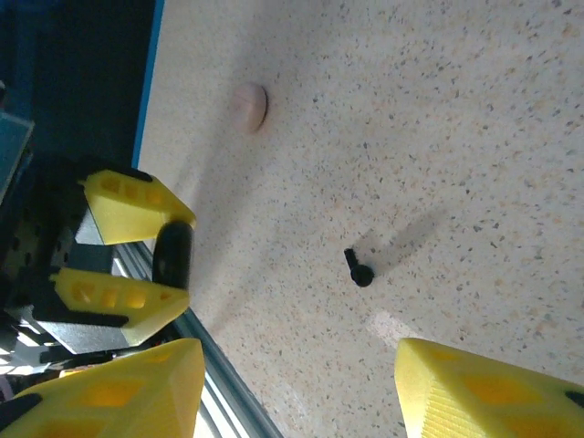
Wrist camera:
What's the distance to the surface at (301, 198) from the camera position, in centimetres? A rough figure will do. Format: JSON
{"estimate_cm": 31}
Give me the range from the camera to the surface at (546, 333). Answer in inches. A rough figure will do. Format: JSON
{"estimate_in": 7}
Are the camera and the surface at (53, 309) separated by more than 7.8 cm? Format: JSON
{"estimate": true}
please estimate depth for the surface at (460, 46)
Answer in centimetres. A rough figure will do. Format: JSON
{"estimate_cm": 20}
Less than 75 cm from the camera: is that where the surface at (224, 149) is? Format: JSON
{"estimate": true}
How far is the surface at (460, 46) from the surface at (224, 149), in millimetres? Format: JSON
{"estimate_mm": 273}
